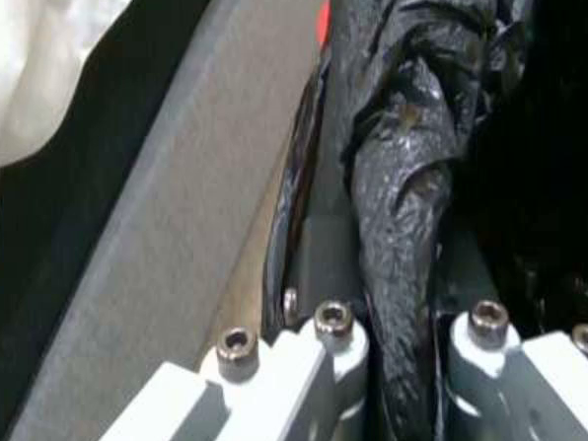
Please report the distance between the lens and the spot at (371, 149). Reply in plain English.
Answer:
The camera depth at the spot at (371, 149) is 109 mm.
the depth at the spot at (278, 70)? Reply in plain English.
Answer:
From where the picture was taken, the spot at (278, 70) is about 654 mm away.
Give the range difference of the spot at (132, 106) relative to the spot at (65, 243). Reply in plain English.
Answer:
Compared with the spot at (65, 243), the spot at (132, 106) is farther from the lens by 59 mm.
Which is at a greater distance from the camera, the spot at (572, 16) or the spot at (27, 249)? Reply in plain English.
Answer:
Measured from the camera, the farther of the spot at (572, 16) and the spot at (27, 249) is the spot at (27, 249).
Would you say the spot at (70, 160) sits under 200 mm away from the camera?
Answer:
No.
